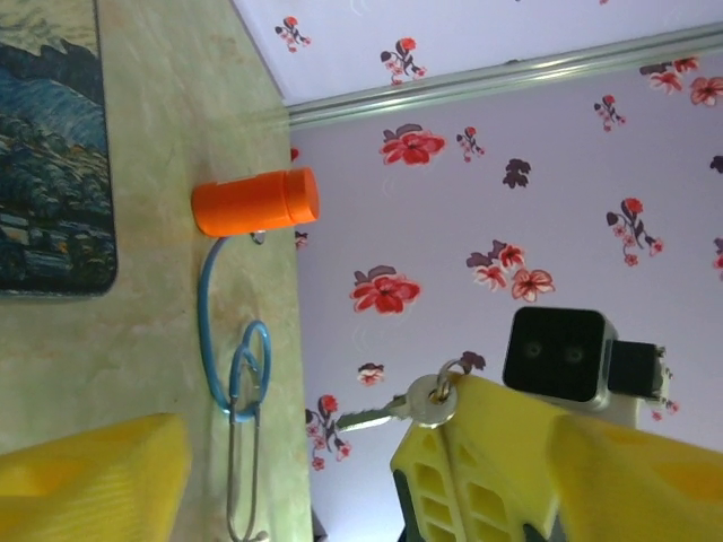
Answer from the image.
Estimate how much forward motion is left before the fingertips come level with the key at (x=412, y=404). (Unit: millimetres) 19
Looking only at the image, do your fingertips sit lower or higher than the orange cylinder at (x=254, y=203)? lower
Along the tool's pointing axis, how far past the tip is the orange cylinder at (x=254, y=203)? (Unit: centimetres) 31
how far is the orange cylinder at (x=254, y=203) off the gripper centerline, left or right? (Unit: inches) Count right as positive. -4
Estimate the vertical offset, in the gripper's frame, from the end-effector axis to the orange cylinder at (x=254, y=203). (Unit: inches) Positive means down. 3
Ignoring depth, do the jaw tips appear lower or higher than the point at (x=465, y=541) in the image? higher
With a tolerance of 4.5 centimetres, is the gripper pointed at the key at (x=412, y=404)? yep
